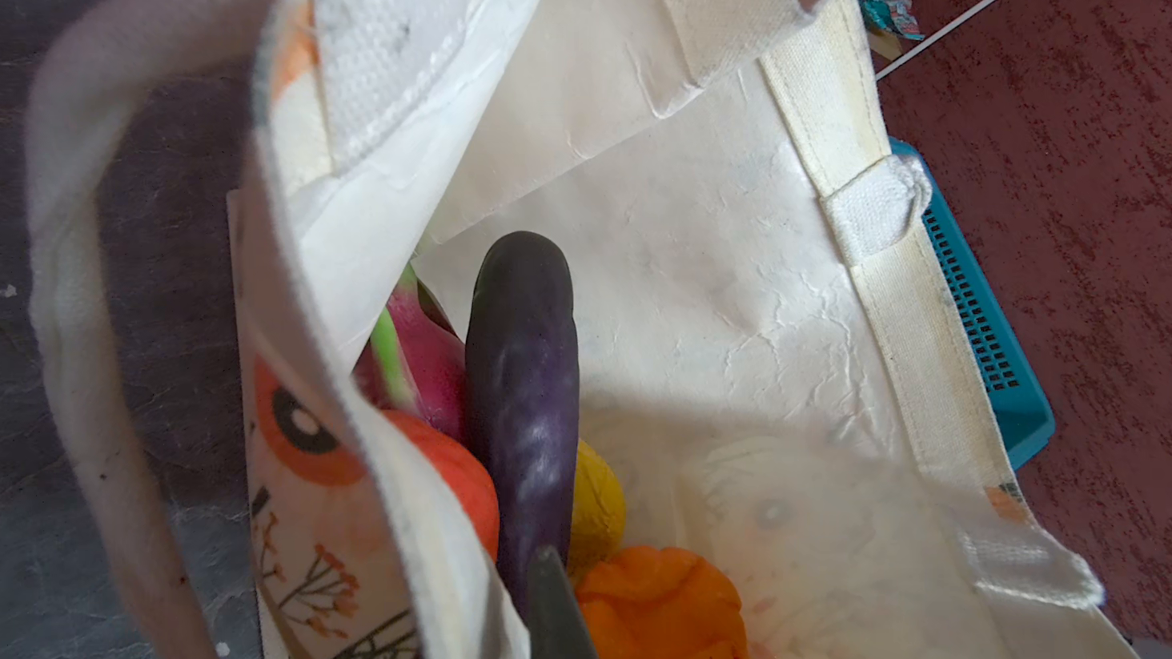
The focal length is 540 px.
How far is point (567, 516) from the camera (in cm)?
21.6
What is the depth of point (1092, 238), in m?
0.598
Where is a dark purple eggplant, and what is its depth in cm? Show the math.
Position in the image: (520, 337)
Edge pixels: (466, 423), (577, 422)
Span in pixels = sqrt((577 - 466)^2 + (423 - 422)^2) = 111 px
Physical span: about 4.6 cm
Distance = focal length * physical span / span in pixels = 540 * 4.6 / 111 = 22.4 cm
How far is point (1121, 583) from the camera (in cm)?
58.0
